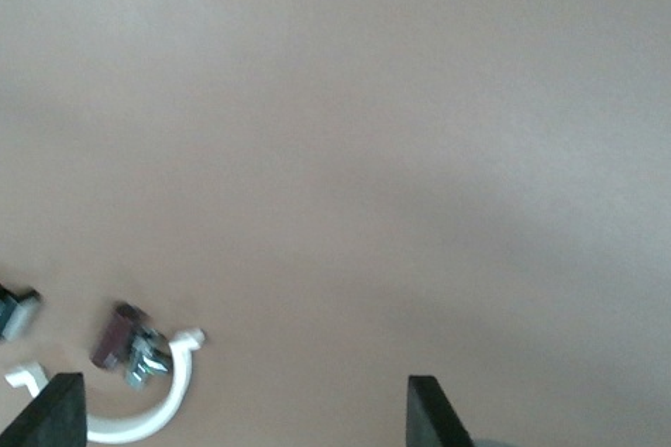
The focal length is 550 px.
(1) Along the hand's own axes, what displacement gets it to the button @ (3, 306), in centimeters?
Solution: left by 25.3; down by 7.0; forward by 34.6
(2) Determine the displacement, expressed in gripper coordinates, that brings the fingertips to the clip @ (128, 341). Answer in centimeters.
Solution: left by 13.7; down by 10.8; forward by 35.6
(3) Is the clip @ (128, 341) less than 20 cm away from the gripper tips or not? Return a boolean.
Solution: False
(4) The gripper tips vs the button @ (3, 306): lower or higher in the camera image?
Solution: Lower
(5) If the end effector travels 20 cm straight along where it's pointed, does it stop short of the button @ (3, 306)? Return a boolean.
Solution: True
